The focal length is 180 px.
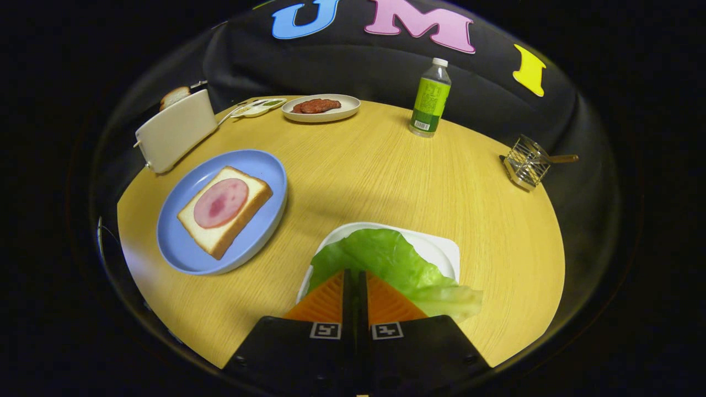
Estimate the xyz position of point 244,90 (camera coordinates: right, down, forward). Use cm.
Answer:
(-57.0, -66.9, 58.2)

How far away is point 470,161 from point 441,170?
102 millimetres

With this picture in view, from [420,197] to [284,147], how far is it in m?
0.247

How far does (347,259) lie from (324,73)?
2.271ft

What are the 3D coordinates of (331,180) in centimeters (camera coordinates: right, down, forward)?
(-3.6, -3.9, 24.0)

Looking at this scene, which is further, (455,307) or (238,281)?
(238,281)

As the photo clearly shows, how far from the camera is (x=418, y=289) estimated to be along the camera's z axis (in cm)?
13.5

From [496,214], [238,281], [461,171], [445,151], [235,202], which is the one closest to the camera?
[238,281]

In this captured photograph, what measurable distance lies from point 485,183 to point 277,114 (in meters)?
0.531

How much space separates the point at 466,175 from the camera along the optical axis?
0.275 m

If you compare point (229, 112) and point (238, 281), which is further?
point (229, 112)

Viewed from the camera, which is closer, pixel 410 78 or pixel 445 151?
pixel 445 151

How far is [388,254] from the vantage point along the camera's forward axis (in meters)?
0.155

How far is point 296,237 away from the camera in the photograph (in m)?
0.183

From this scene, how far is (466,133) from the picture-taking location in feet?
1.330

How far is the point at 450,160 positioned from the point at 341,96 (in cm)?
37.7

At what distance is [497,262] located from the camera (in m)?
0.169

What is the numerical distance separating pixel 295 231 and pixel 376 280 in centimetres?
10.8

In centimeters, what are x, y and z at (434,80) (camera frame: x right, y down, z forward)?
(14.2, -26.7, 23.3)

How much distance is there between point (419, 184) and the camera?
0.810ft

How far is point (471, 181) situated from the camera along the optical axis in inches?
10.44

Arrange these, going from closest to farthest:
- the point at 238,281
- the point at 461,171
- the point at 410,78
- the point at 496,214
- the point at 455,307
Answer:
the point at 455,307 < the point at 238,281 < the point at 496,214 < the point at 461,171 < the point at 410,78

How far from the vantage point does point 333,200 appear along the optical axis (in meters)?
0.218
